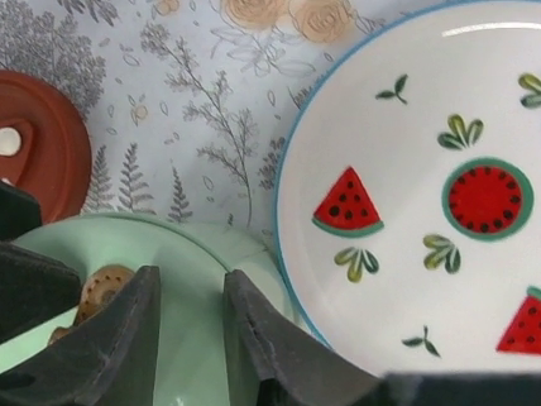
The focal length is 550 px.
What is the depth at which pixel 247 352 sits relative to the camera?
3.78 inches

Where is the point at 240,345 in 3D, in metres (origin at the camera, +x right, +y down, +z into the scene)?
(-0.006, 0.028, 0.108)

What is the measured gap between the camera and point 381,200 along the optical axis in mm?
293

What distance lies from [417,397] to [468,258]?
0.883 feet

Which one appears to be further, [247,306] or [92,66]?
[92,66]

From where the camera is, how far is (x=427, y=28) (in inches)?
11.25

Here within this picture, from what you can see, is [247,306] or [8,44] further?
[8,44]

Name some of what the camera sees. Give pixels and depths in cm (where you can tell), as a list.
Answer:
- white watermelon plate [488, 182]: 28.8 cm
- strap [103, 283]

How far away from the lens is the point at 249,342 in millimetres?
95

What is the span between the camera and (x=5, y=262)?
0.126m

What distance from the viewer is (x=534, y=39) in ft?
0.938

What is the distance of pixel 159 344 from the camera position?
147mm

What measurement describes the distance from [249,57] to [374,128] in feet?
0.263

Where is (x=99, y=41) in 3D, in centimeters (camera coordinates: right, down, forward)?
(-10.3, -9.8, 32.1)

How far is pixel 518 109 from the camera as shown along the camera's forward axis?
0.288m

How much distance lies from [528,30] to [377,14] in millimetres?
73

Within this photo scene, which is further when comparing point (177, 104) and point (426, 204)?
point (177, 104)

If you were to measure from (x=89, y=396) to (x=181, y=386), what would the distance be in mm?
90
